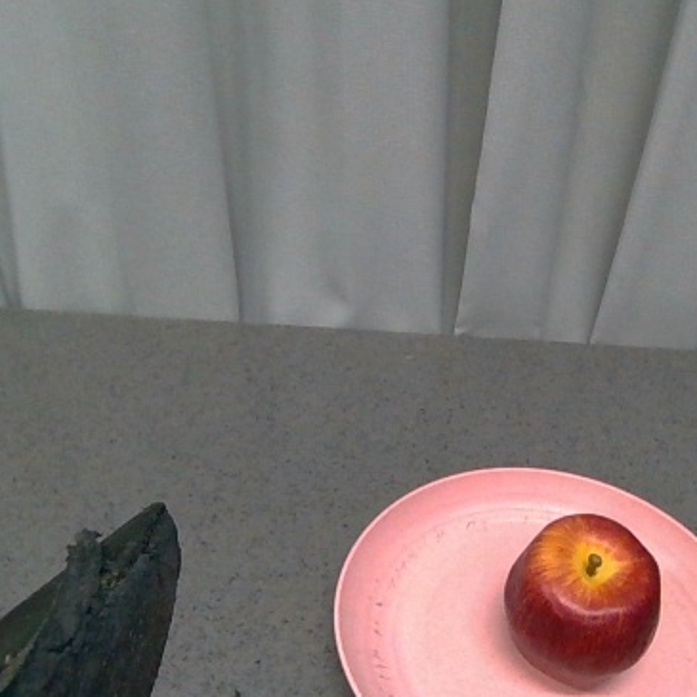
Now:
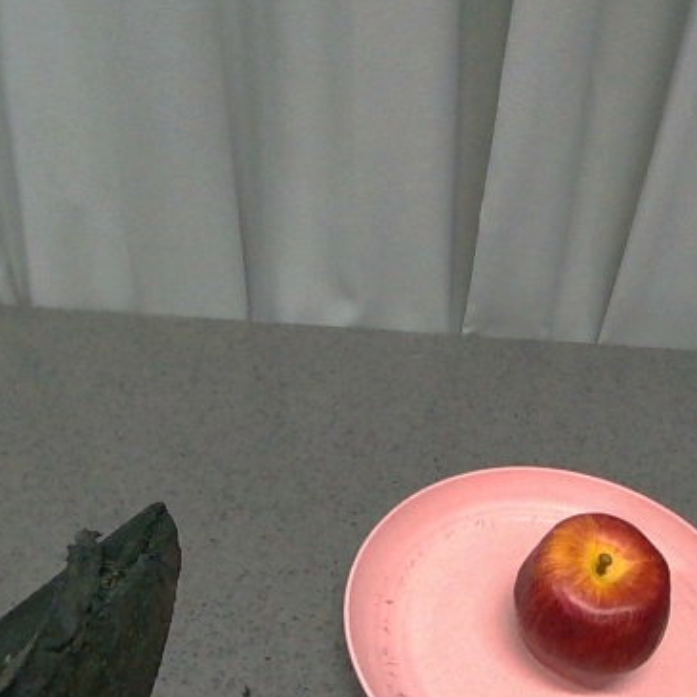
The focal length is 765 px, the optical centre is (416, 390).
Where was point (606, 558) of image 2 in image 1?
[596, 559]
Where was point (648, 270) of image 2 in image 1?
[639, 269]
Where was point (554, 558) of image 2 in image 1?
[544, 559]
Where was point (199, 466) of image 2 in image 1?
[190, 469]
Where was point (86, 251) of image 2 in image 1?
[77, 253]
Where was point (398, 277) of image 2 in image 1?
[389, 278]
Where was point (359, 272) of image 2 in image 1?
[351, 273]
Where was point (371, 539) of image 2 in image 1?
[361, 541]
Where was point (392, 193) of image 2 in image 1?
[383, 194]
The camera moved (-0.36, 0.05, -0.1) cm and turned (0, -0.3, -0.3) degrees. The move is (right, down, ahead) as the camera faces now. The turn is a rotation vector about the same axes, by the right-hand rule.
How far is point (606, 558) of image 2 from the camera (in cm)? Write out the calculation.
Match in image 1: (596, 559)
Lens distortion: small
Corrected for the turn = (596, 559) rotated by (0, 0.3, 0.3) degrees = (599, 560)
Shift in x = 599 − 606 = -7 px, too small to triangulate
Depth by eye ≈ 37.5 cm
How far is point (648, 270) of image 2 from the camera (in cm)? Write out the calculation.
Match in image 1: (639, 269)
Lens distortion: small
Corrected for the turn = (639, 269) rotated by (0, 0.3, 0.3) degrees = (644, 270)
Shift in x = 644 − 648 = -4 px, too small to triangulate
Depth by eye ≈ 66.1 cm
